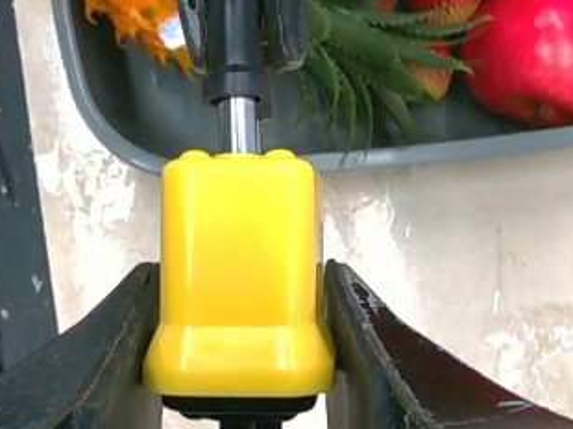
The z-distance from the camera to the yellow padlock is ten centimetres.
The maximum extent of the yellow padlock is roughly three centimetres.
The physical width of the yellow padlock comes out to two centimetres.
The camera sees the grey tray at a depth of thirty-nine centimetres.
